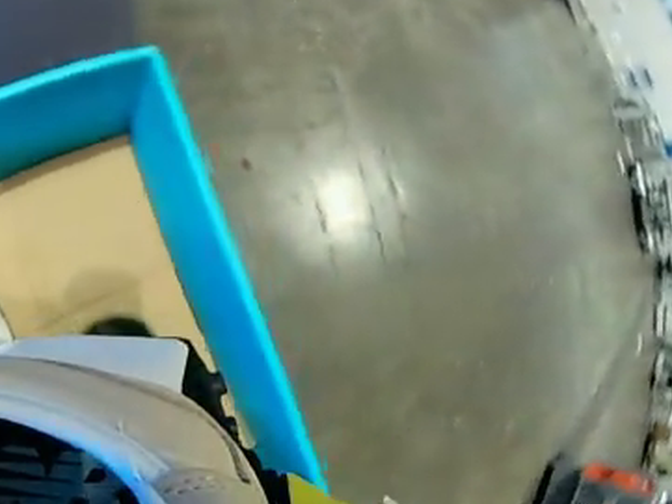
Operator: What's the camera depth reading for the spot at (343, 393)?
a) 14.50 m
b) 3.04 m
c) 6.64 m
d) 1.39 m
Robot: d
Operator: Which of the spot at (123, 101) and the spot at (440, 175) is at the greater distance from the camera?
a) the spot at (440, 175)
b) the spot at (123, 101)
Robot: a
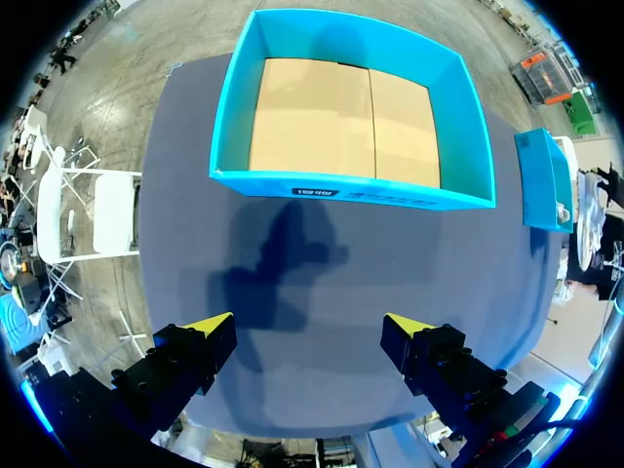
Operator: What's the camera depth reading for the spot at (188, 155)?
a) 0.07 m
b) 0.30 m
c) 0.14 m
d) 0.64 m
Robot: b
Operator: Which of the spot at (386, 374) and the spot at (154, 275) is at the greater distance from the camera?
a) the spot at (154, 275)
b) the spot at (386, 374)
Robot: b
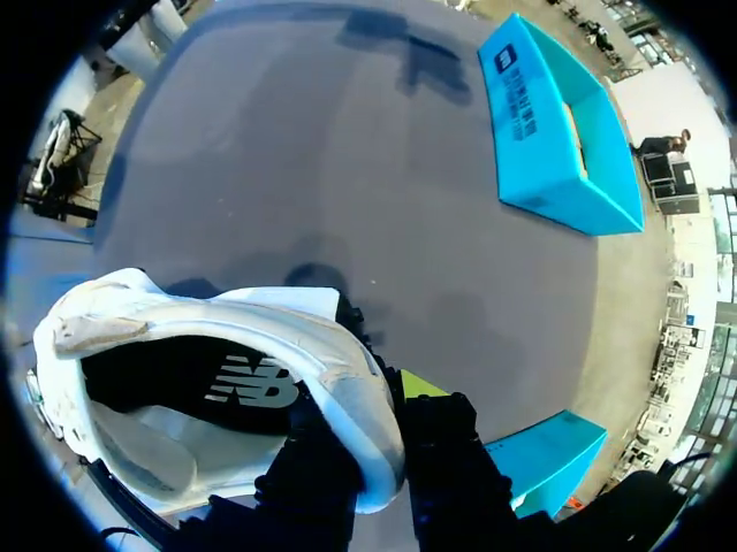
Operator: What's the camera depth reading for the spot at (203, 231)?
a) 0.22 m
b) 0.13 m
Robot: a
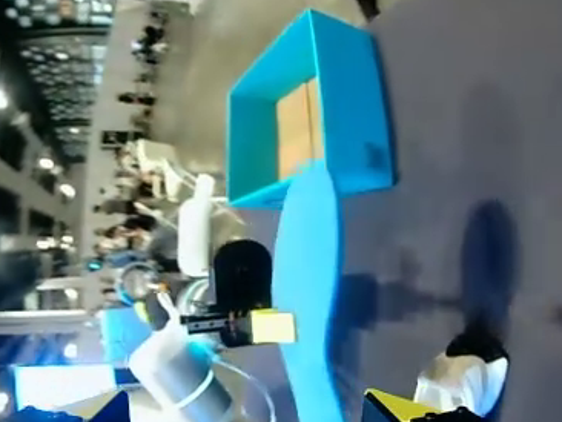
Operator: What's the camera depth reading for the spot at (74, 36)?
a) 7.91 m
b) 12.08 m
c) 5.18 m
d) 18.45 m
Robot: c
